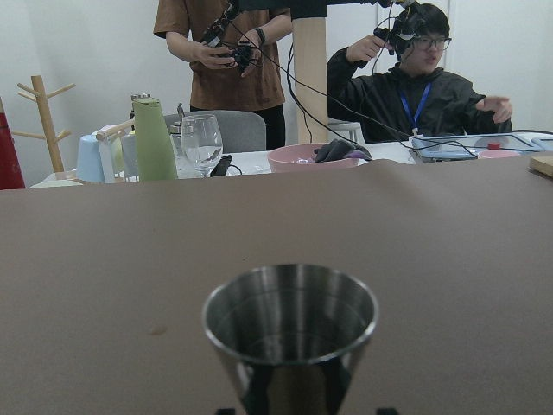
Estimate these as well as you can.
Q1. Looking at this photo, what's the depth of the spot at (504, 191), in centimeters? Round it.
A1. 53 centimeters.

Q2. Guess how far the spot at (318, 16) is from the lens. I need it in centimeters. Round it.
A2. 116 centimeters.

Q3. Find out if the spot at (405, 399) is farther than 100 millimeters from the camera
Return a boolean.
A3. True

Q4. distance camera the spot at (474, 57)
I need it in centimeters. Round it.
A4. 250 centimeters.

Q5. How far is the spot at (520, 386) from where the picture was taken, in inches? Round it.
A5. 9 inches.

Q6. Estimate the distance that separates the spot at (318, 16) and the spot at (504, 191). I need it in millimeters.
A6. 842 millimeters.

